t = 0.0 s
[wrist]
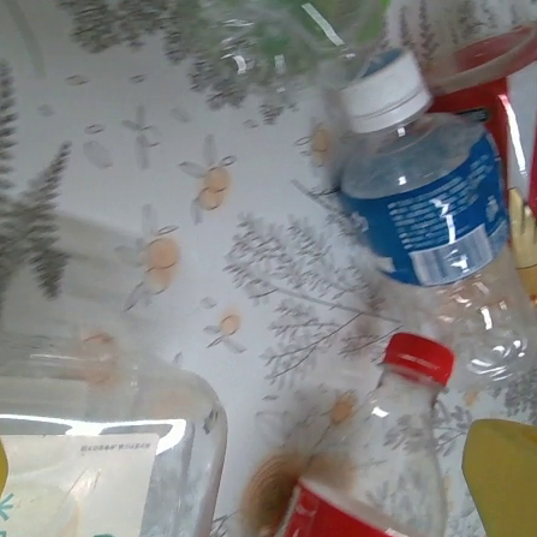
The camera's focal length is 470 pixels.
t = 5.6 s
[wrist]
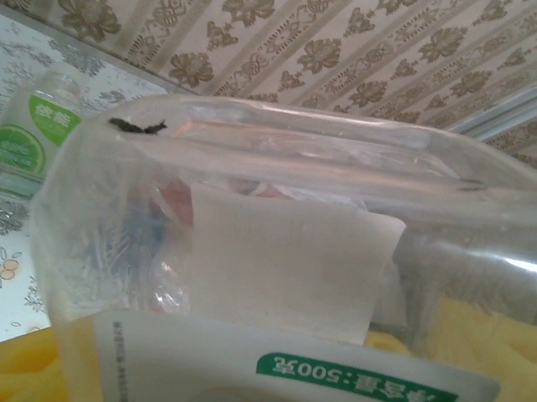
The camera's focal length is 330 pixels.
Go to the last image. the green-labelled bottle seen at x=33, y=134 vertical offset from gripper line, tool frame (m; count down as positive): -0.006
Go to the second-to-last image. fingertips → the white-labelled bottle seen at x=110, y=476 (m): 0.093
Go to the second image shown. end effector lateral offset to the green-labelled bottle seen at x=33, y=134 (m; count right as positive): -0.197
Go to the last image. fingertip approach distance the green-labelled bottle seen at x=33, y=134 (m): 0.192
